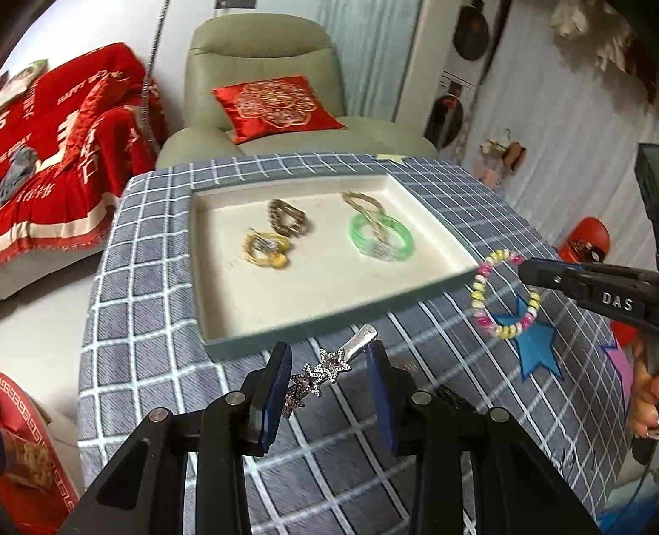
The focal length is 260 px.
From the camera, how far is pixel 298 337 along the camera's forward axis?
196 millimetres

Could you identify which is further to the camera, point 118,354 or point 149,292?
point 149,292

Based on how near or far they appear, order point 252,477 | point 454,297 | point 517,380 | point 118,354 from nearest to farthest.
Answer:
point 252,477 < point 118,354 < point 517,380 < point 454,297

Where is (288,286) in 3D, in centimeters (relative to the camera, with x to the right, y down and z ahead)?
(-3.8, 1.7, 23.7)

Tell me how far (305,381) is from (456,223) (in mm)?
366

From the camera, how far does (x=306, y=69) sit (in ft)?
3.296

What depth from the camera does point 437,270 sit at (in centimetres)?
28.9

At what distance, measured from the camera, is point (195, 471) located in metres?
0.116

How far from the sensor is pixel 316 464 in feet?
0.454

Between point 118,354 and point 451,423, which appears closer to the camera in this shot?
point 451,423

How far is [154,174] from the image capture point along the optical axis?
13.99 inches

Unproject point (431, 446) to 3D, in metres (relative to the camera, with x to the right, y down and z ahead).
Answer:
(0.026, 0.045, 0.051)

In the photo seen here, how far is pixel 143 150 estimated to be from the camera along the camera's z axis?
591mm

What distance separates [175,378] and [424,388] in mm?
198

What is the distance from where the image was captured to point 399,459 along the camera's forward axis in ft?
0.476

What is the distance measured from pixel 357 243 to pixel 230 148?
0.581 m

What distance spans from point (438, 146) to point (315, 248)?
1701mm

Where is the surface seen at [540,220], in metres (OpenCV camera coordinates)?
(1.846, -0.437, 1.724)

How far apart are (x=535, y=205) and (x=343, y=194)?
89.75 inches

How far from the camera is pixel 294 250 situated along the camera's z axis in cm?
27.1

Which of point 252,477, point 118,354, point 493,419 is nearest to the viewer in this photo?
point 493,419

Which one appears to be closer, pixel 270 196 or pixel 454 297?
pixel 454 297

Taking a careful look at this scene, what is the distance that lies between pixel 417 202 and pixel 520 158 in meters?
2.142
